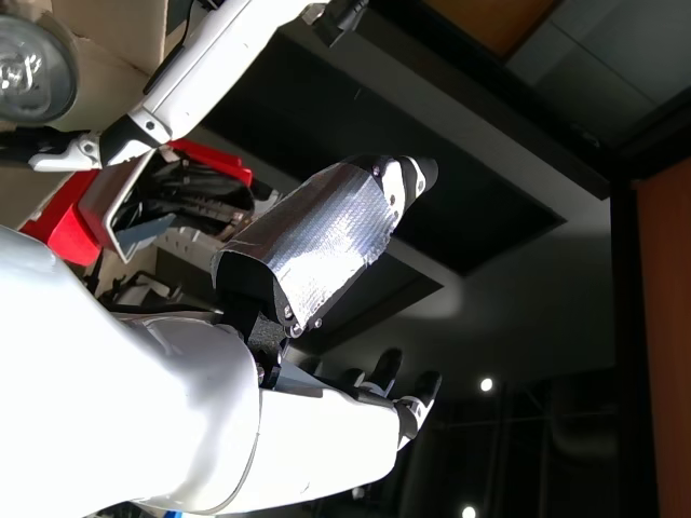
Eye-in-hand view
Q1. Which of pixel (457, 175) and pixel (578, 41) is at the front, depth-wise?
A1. Pixel (578, 41).

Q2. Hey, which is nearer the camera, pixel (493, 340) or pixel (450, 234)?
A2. Pixel (450, 234) is nearer the lens.

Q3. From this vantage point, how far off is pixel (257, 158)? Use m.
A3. About 2.70 m.

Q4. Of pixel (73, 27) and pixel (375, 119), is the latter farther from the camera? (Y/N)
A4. Y.

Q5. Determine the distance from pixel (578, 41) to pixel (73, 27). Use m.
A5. ~2.02 m

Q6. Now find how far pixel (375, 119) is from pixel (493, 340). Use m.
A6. That's roughly 2.14 m.

